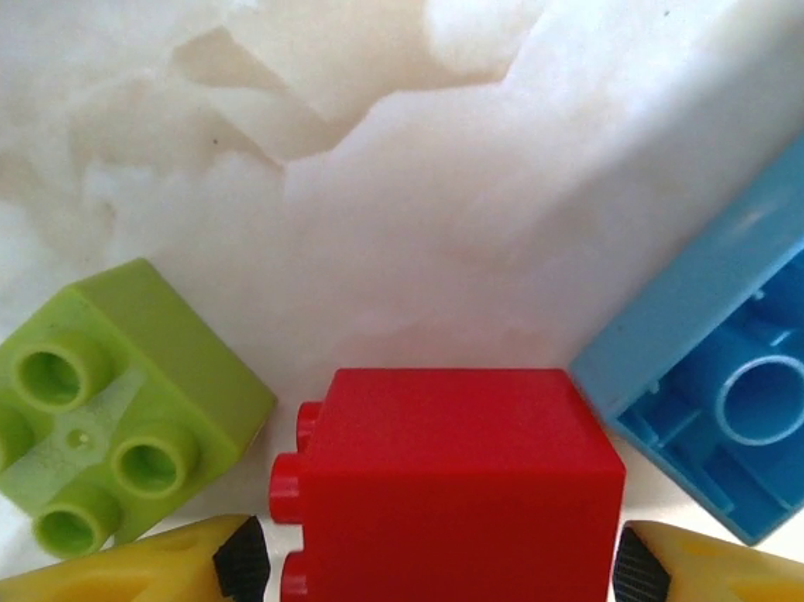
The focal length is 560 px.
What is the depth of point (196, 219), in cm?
8.4
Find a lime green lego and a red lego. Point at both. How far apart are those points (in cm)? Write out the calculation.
Lime green lego: at (113, 402), depth: about 7.4 cm
Red lego: at (459, 508), depth: about 6.6 cm
Gap in the image plane: about 4.7 cm
Depth gap = 7.4 - 6.6 = 0.8 cm
Distance = sqrt(gap in the image plane^2 + depth gap^2) = sqrt(4.7^2 + 0.8^2) = 4.8 cm
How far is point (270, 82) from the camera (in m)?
0.079
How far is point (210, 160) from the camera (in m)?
0.082
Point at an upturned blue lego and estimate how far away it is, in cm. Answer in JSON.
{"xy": [762, 381], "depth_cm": 7.7}
